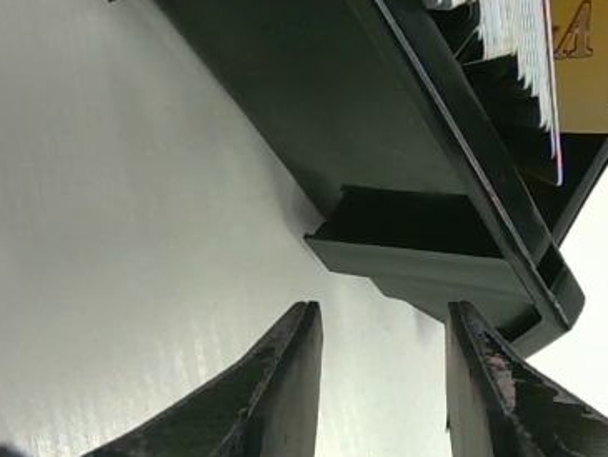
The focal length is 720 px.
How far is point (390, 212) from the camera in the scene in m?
0.17

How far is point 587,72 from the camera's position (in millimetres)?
180

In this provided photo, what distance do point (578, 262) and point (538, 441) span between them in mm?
225

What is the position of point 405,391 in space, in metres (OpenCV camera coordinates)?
(0.033, 0.051, 0.225)

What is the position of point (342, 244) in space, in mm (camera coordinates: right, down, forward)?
(10, 4, 180)

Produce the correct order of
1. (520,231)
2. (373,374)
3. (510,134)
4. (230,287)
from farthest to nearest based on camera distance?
(373,374) > (230,287) > (510,134) > (520,231)

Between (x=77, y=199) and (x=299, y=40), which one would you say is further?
(x=77, y=199)

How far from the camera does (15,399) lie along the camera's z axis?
15.5 cm

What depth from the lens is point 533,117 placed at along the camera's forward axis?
0.15 meters

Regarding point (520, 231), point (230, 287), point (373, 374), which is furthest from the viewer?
point (373, 374)

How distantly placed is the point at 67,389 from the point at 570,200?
14.1 cm

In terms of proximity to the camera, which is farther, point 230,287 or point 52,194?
point 230,287

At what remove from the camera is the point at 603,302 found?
0.29 metres

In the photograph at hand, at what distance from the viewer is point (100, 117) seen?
16.3cm

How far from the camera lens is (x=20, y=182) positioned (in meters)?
0.15

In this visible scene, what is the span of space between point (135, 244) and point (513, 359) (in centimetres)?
9.6

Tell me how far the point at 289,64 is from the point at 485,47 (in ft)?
0.13

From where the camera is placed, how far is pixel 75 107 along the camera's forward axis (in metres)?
0.16

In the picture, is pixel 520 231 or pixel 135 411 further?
pixel 135 411

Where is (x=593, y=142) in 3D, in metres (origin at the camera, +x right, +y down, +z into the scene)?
(0.089, -0.026, 0.211)

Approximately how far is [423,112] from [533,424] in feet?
0.19

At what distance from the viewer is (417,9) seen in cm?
11.3

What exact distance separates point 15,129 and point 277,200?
0.215 ft
